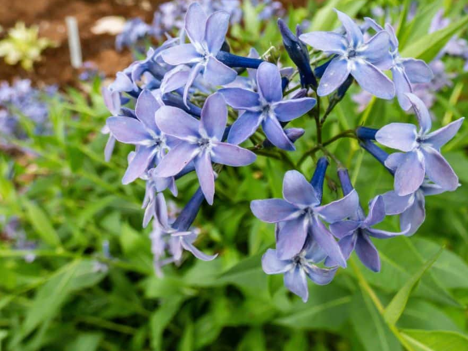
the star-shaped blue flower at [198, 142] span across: 1.8 cm
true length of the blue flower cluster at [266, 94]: 7.2 cm
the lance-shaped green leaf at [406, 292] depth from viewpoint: 12.9 cm
